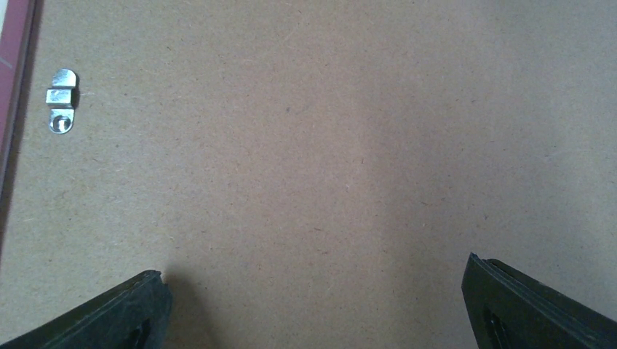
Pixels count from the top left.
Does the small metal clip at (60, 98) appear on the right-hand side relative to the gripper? No.
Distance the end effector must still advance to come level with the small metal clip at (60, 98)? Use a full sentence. Measured along the approach axis, the fingertips are short of the small metal clip at (60, 98) by 3.9 centimeters.
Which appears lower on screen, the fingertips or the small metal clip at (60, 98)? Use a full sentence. The fingertips are lower in the picture.
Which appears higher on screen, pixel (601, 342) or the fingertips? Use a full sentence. In the photo, the fingertips appear higher than pixel (601, 342).
